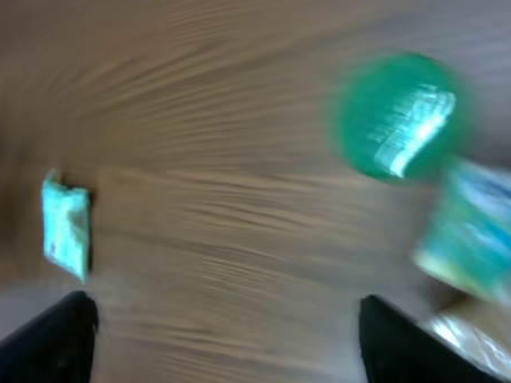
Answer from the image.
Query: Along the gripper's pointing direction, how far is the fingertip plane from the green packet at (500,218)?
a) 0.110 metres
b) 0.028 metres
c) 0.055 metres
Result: a) 0.110 metres
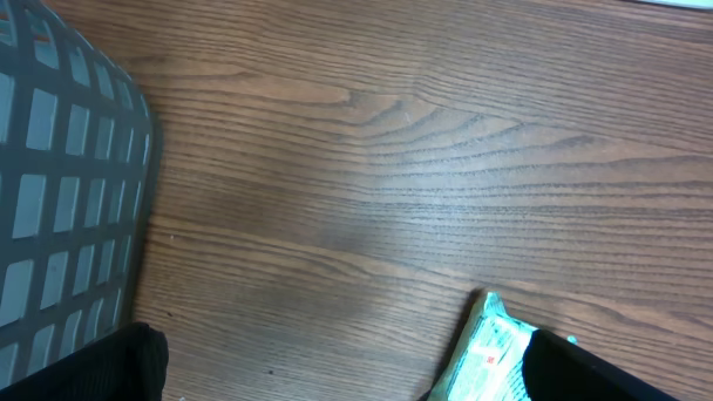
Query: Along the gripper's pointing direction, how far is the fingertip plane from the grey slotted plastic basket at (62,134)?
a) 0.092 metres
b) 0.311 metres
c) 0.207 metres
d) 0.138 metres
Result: a) 0.092 metres
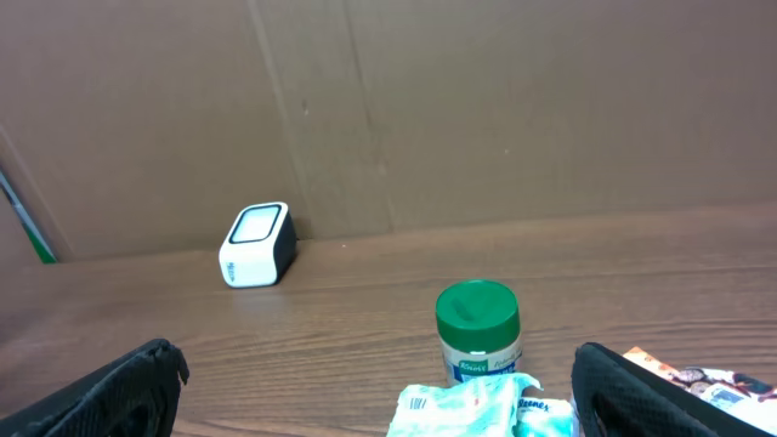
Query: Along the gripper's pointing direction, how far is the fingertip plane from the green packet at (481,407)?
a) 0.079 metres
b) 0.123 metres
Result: b) 0.123 metres
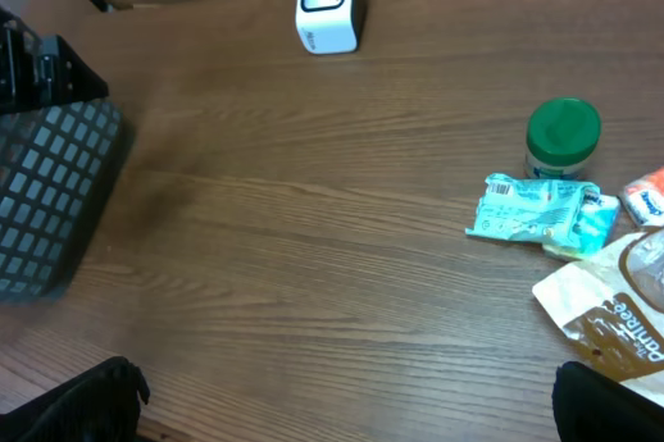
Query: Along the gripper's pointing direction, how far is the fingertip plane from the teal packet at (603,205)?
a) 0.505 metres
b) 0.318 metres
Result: b) 0.318 metres
